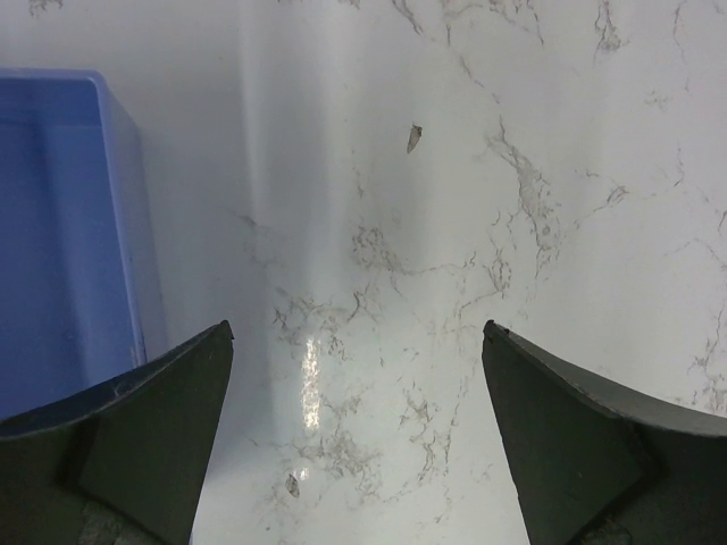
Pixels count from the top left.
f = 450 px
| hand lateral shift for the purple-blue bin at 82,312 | left by 111 mm |
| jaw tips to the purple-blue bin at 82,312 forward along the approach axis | 23 mm |
